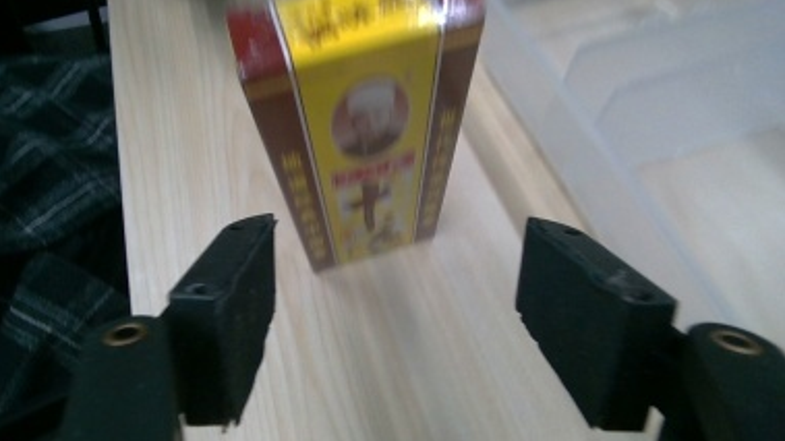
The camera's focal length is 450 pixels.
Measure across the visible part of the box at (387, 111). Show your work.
Real span ≈ 5.8 cm
Opposite edges: (263, 141), (467, 93)
Span in the image = √((467 - 263)² + (141 - 93)²) = 210 px
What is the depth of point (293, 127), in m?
0.12
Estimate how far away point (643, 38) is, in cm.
18.9
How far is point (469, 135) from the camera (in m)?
0.24
